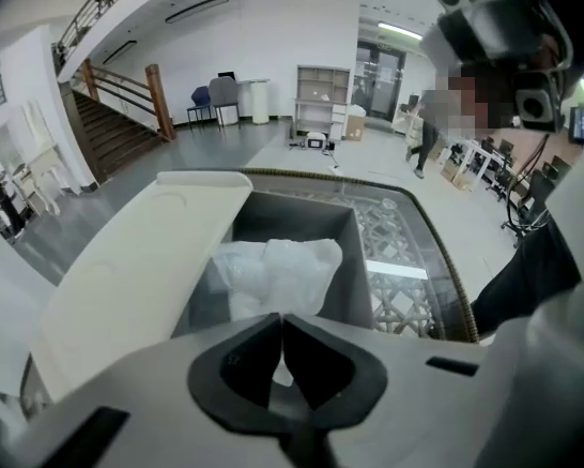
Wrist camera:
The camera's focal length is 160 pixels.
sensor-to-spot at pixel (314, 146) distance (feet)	7.6
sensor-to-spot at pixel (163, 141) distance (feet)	6.5
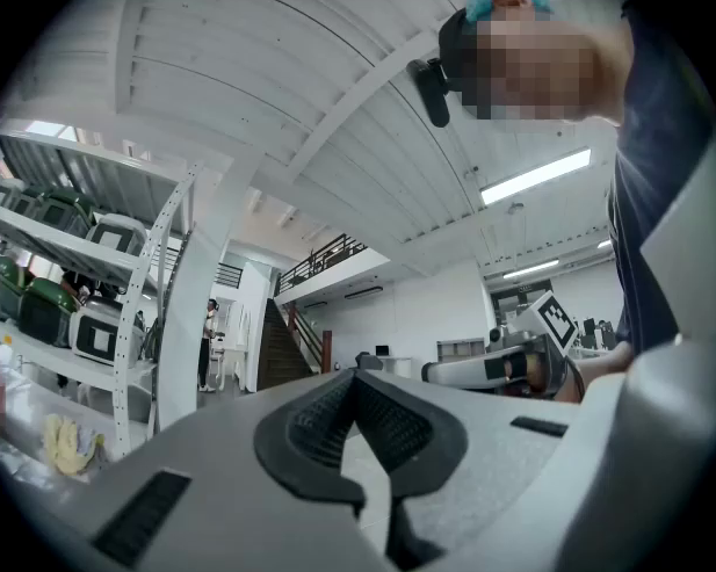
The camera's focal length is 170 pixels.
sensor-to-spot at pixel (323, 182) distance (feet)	5.4
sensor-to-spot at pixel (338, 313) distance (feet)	16.9
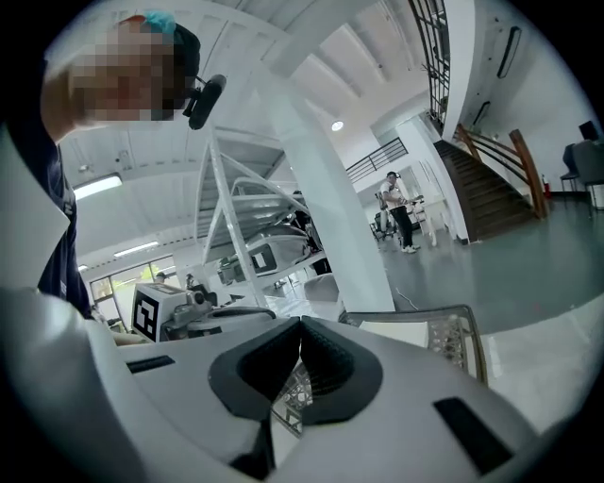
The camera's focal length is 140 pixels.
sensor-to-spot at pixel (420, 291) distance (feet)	3.7
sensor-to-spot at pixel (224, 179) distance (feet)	1.8
